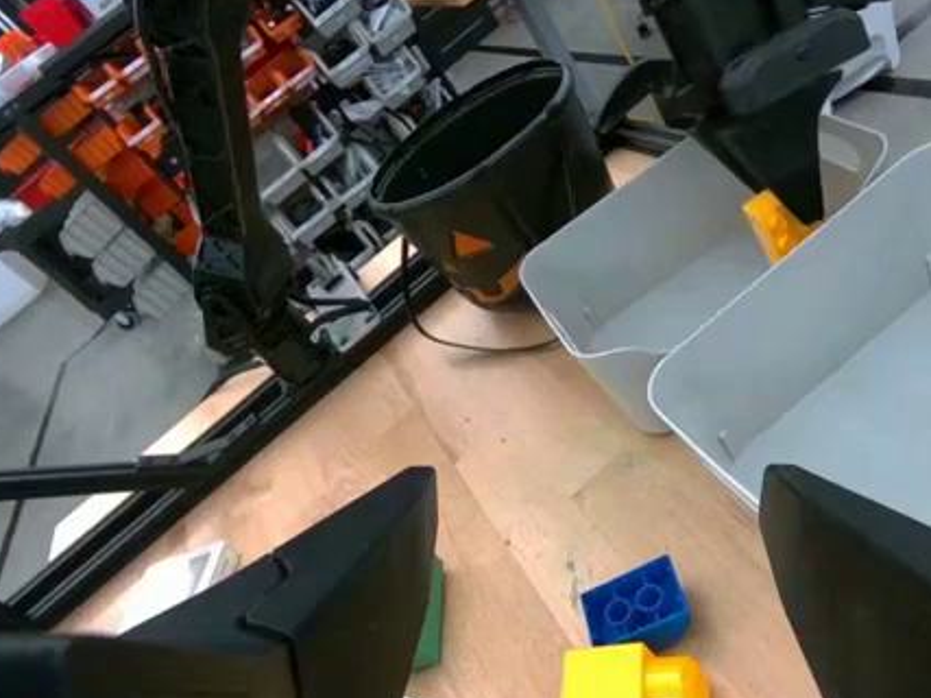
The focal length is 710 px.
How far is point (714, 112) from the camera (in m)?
0.362
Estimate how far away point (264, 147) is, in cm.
205.7
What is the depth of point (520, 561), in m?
0.404
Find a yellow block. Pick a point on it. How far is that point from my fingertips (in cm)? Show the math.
Where the fingertips would meet: pixel (597, 494), depth ≈ 10.9 cm
Yellow block: pixel (635, 694), depth ≈ 28.4 cm
Forward = object depth - fingertip depth = 28.4 - 10.9 = 17.5 cm
Right of the fingertips ≈ 3.3 cm
Down from the fingertips ≈ 11.1 cm
Distance = √(forward² + right² + down²) = √(17.5² + 3.3² + 11.1²) = 21.0 cm
